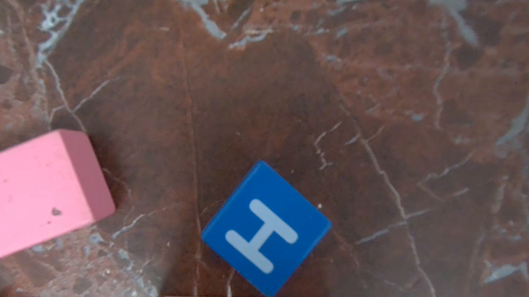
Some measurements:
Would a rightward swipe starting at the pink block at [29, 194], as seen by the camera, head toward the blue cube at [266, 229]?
Yes
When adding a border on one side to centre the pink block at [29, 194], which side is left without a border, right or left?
Right
